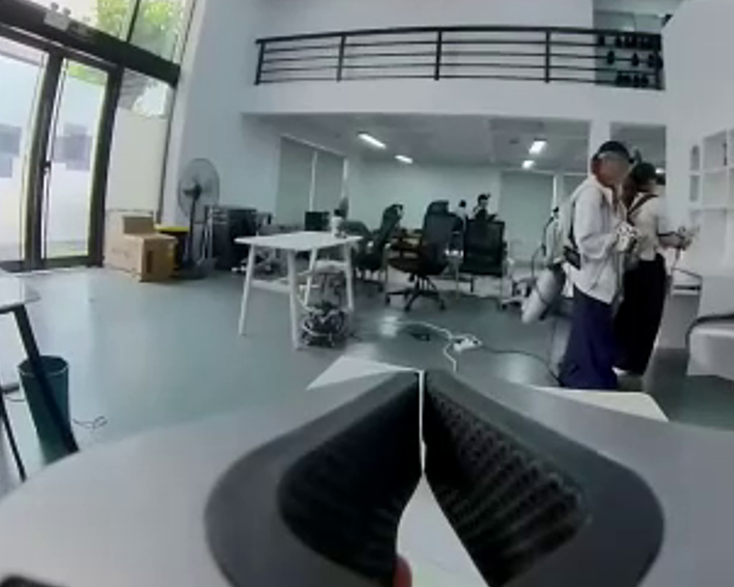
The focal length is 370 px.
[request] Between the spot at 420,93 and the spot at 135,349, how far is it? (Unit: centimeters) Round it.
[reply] 486 cm
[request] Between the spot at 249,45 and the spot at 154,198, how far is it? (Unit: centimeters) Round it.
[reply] 323 cm
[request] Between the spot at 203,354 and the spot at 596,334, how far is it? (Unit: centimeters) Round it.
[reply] 276 cm
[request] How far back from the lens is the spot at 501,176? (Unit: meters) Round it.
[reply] 7.71 m
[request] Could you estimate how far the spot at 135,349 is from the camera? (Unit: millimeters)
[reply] 2739 mm
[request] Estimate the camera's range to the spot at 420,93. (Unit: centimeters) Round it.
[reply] 498 cm
